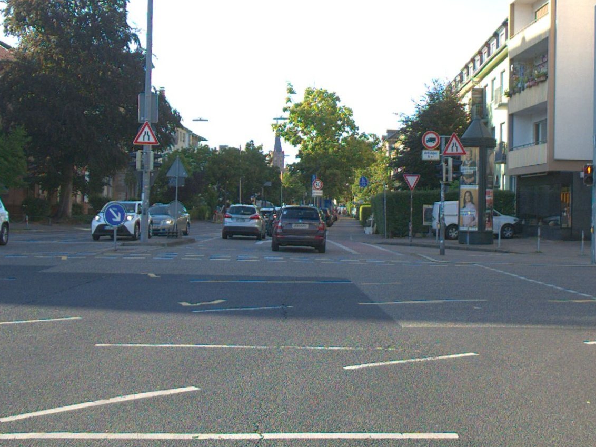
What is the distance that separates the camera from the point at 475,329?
31.1ft

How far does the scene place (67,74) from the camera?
6252 centimetres

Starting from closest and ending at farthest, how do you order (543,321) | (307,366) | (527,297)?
(307,366)
(543,321)
(527,297)

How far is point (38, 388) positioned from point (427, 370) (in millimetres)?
3161

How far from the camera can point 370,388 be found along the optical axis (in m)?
6.65

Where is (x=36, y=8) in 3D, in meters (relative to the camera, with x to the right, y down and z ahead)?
(-17.91, -14.03, 58.41)

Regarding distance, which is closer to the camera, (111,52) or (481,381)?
(481,381)

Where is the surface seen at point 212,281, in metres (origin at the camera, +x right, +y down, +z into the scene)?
(-1.50, 0.98, 15.03)

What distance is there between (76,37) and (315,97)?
18625 mm

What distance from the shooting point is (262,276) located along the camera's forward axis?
1661cm

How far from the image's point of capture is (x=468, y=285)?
15.1m

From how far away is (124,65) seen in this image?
6073 cm

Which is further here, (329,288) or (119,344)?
(329,288)

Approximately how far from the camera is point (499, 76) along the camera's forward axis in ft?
168

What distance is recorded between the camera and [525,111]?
44298 millimetres

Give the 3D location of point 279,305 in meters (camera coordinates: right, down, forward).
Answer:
(-0.25, 1.06, 11.65)

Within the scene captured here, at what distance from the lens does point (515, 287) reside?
14935 mm

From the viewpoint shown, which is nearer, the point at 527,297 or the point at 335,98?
the point at 527,297

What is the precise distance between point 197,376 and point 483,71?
5117 cm

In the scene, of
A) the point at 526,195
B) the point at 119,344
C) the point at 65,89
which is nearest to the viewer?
the point at 119,344

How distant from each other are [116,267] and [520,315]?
987 centimetres

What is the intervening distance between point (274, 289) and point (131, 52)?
5134 centimetres

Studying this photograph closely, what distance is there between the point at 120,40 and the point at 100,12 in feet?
7.65
